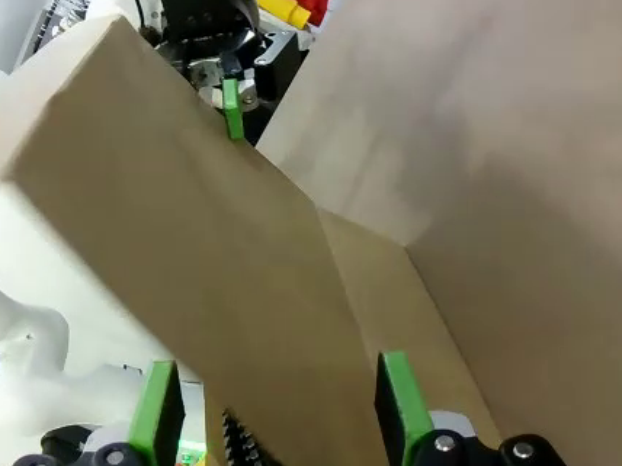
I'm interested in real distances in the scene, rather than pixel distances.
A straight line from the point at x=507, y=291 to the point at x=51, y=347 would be 29.4 inches long.
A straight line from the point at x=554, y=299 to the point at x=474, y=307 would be 2.4 inches long.
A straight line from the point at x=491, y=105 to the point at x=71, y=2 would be 72.4 inches long.
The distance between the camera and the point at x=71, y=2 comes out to 66.7 inches.
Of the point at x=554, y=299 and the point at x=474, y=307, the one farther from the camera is the point at x=474, y=307.
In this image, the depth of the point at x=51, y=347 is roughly 30.9 inches.
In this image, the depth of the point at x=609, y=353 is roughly 8.6 inches.
